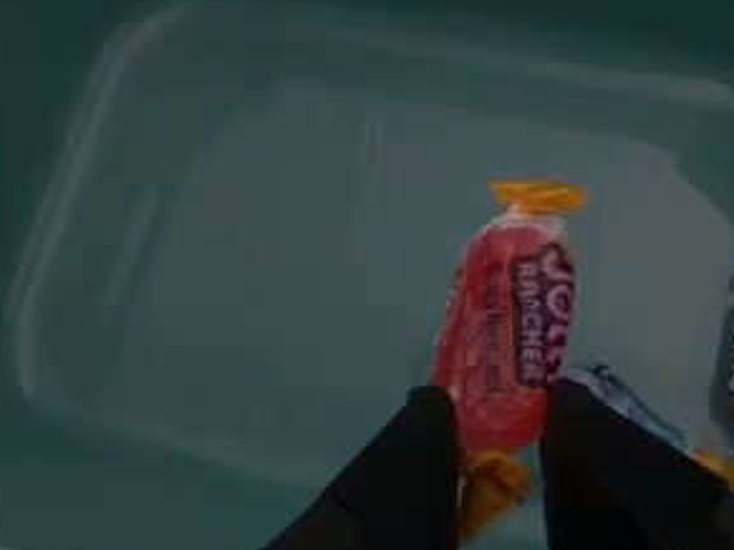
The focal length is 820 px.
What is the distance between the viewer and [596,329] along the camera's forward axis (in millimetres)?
175

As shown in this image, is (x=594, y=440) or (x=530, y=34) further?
(x=530, y=34)

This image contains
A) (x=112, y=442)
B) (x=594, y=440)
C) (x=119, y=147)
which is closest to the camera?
(x=594, y=440)

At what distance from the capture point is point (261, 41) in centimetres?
20.6

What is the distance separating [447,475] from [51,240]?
0.144 m

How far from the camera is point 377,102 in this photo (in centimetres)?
19.7

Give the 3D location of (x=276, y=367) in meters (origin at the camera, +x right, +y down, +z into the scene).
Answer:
(-0.020, 0.020, 0.182)

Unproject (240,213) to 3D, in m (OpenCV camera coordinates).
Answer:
(-0.029, -0.014, 0.194)

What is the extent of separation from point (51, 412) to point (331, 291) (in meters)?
0.066

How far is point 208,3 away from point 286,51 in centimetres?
2.4

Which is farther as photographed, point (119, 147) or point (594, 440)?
point (119, 147)

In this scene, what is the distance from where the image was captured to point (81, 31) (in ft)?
0.652

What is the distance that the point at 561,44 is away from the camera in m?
0.192

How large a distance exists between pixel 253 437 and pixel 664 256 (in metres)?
0.098

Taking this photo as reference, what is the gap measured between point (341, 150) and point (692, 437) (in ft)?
0.333

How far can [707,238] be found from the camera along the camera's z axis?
0.580 ft

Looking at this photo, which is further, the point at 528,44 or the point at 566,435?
the point at 528,44

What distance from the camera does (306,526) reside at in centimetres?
6.8

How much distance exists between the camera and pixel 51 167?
197mm

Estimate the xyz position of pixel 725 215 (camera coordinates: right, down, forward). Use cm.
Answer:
(8.0, -1.3, 17.8)

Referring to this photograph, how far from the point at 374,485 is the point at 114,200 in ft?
0.464

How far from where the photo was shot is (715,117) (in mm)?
185

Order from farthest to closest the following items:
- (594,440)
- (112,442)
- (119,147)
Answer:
(119,147)
(112,442)
(594,440)
